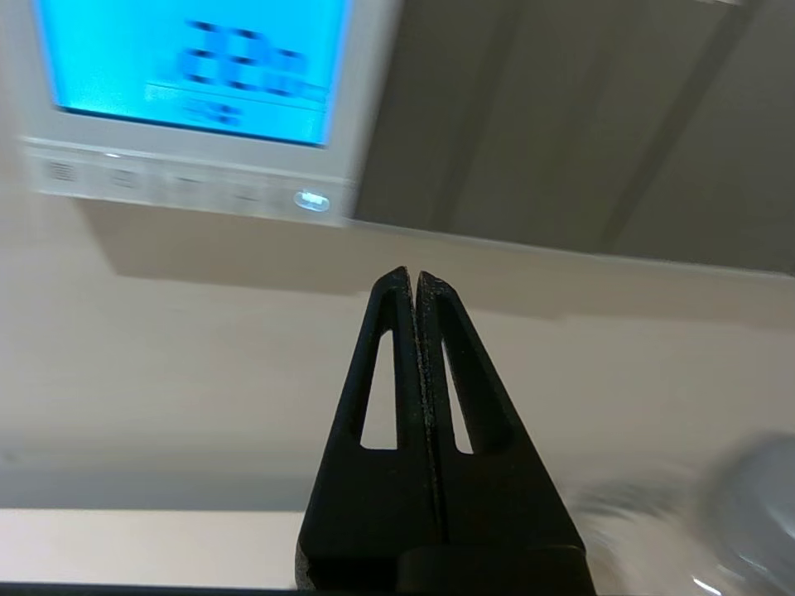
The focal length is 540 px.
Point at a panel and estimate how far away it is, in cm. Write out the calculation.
Pixel: (368, 99)
Edge pixels: (16, 113), (375, 113)
Apparent size = 375 - 16 = 359 px
Actual size ≈ 8.7 cm
Depth = focal length · actual size / apparent size = 540 · 8.7 / 359 = 13.1 cm
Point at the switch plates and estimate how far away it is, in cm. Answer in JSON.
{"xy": [311, 200], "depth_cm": 15.4}
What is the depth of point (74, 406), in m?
0.237
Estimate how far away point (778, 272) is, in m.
0.194
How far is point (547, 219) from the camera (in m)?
0.166
